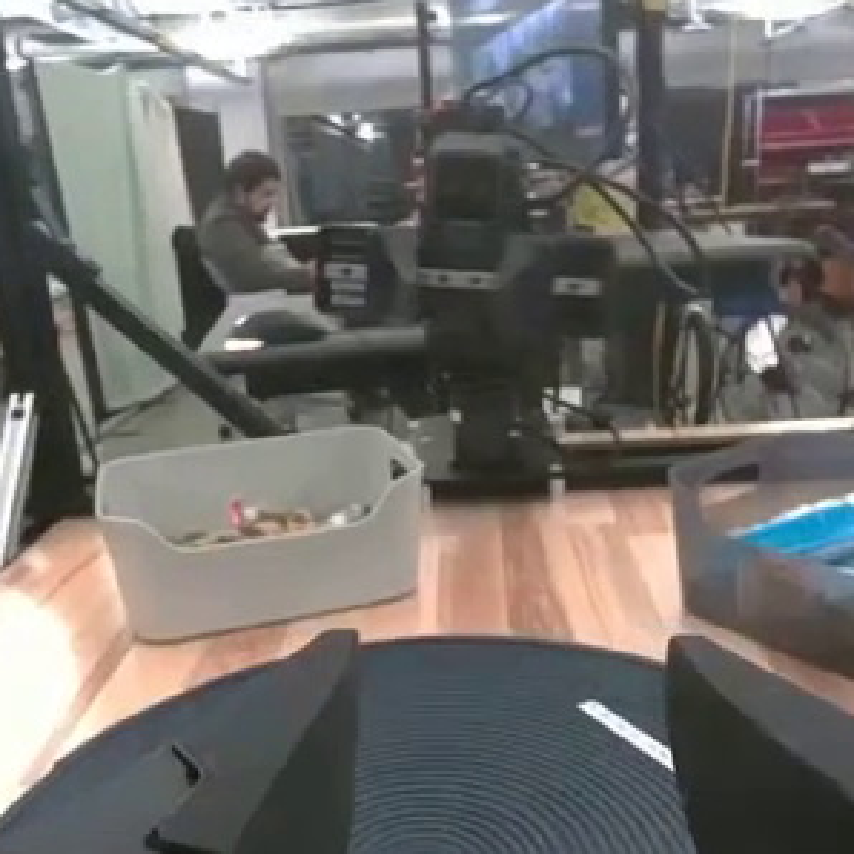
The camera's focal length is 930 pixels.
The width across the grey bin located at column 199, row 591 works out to nineteen centimetres.
